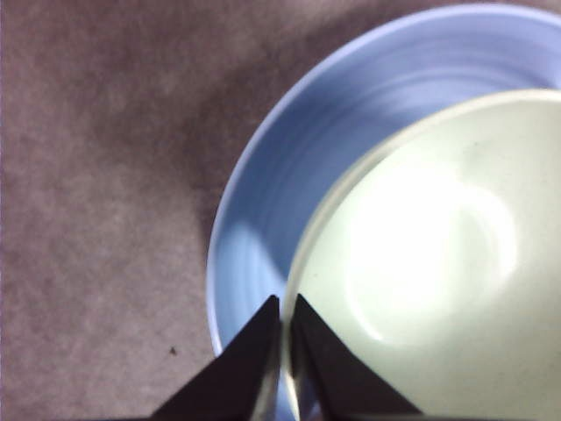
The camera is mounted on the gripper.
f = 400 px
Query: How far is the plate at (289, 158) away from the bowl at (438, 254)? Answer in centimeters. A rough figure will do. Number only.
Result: 7
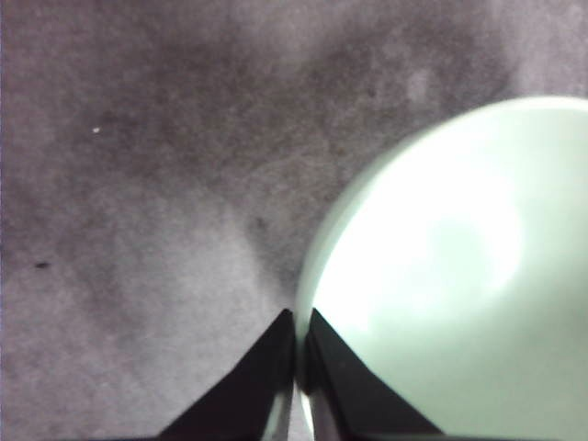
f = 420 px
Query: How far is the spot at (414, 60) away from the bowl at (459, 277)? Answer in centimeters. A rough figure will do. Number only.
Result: 9
